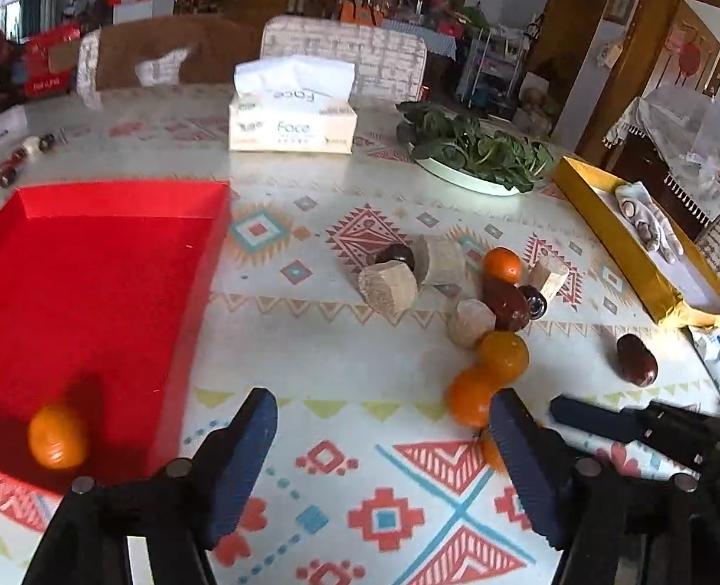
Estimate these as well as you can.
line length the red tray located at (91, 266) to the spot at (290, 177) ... 0.205 m
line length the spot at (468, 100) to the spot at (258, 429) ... 4.055 m
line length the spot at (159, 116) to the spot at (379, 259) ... 0.419 m
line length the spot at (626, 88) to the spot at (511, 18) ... 2.226 m
